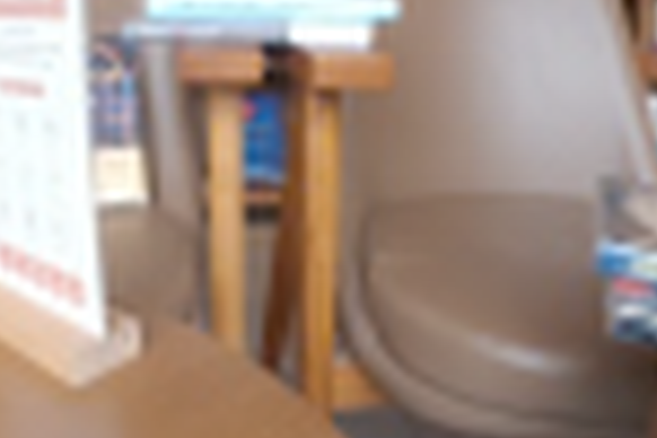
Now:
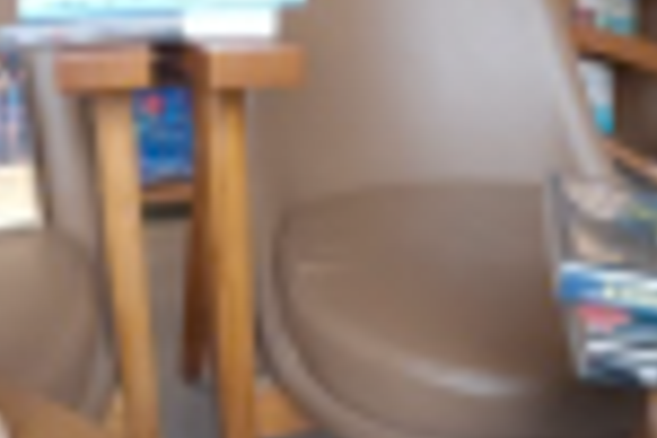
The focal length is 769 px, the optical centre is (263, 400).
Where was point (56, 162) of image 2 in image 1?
[164, 149]
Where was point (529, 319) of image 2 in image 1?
[580, 308]
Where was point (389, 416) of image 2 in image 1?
[453, 387]
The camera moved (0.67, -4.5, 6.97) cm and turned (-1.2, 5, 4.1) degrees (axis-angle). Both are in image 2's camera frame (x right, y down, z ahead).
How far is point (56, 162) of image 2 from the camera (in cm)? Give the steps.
In image 1: (164, 149)
Lens distortion: too large to triangulate
Depth ≈ 74.0 cm
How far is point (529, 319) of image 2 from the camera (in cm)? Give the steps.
In image 1: (580, 308)
Lens distortion: too large to triangulate
Depth ≈ 57.9 cm
